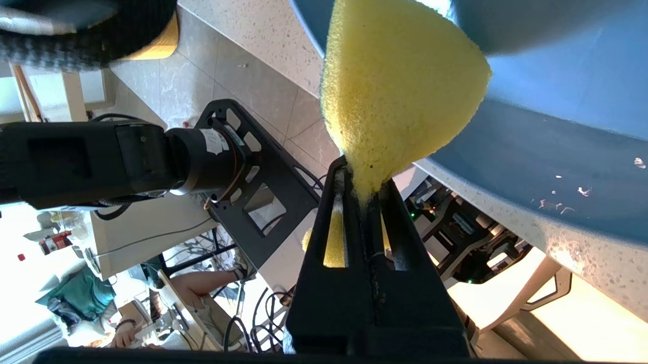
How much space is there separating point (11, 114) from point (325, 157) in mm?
2816

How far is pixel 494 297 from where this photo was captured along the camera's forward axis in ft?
3.15

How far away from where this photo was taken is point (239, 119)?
0.48 meters

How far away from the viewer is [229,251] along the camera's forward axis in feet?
7.40

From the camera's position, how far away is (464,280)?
3.356 ft

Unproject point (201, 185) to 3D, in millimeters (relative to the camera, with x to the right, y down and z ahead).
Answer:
(-157, 4, 426)

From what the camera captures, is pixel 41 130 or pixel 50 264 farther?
pixel 50 264

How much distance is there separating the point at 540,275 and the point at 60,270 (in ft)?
14.86

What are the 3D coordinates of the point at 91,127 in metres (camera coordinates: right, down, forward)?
(-0.229, -0.054, 0.326)

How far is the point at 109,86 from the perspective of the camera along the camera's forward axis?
2.96 m

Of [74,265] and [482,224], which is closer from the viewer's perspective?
[482,224]

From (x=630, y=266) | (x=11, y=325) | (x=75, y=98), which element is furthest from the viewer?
(x=11, y=325)

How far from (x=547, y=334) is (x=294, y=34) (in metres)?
1.31

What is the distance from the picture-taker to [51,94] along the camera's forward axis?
3.302 feet

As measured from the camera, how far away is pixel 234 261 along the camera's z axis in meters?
2.30

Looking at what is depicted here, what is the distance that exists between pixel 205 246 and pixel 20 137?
2131 millimetres

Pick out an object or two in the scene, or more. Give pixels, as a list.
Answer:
- yellow sponge (397, 82)

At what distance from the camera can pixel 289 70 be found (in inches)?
14.23
